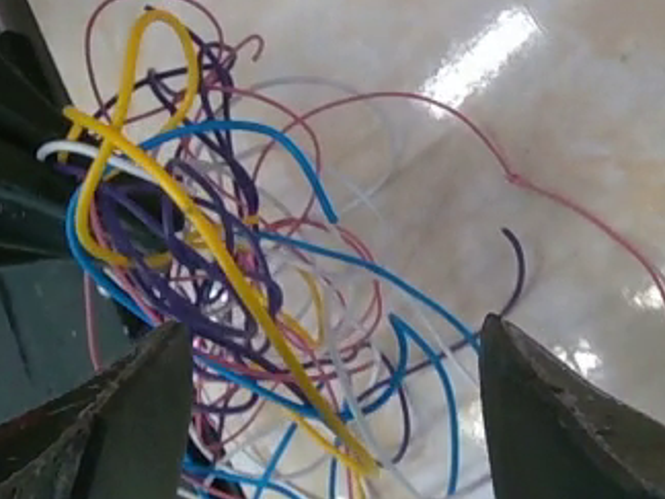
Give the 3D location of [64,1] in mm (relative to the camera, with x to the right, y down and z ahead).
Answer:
(-121, -112, 362)

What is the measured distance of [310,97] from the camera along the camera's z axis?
0.281 metres

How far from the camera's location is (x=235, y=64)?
11.87 inches

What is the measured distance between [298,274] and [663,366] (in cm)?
12.3

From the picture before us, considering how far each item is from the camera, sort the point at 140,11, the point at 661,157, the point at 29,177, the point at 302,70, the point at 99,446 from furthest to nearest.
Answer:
1. the point at 140,11
2. the point at 302,70
3. the point at 661,157
4. the point at 29,177
5. the point at 99,446

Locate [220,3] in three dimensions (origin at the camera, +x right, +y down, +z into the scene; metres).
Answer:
(-0.043, -0.094, 0.307)

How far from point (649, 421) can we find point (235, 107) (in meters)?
0.229

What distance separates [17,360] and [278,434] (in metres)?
0.144

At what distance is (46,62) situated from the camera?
0.367 meters

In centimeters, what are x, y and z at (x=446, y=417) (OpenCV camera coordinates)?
(3.5, 5.2, 24.7)

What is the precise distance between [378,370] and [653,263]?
3.66 inches

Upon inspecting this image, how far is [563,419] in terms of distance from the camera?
9.7cm

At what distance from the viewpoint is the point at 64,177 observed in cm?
17.2

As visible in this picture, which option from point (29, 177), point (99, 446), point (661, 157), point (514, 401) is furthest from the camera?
point (661, 157)

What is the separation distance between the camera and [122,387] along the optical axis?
0.108 metres

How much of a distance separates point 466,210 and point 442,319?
0.113 ft

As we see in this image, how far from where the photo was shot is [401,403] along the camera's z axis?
256 millimetres

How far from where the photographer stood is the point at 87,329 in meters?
0.340

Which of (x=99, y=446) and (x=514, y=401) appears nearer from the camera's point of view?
(x=99, y=446)

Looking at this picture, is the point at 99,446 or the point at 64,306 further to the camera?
the point at 64,306

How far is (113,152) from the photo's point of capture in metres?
0.169

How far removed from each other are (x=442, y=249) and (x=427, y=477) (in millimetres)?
71
